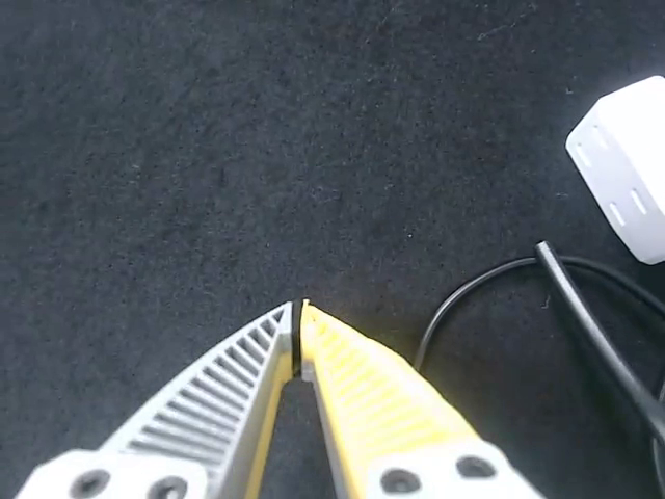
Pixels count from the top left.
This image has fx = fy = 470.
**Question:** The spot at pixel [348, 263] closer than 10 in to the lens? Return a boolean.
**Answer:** true

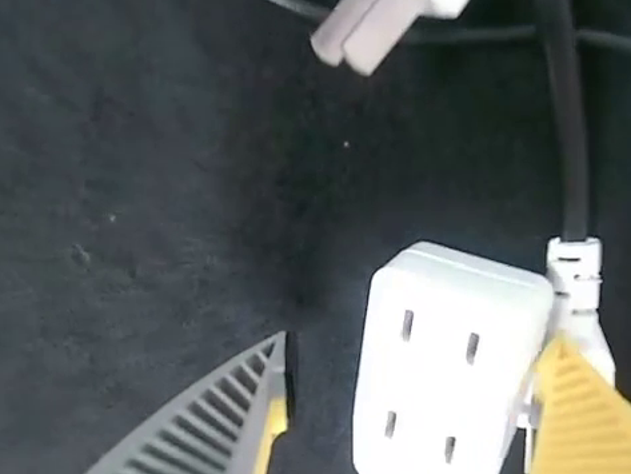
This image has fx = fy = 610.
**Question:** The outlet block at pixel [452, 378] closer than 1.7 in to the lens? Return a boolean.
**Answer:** false

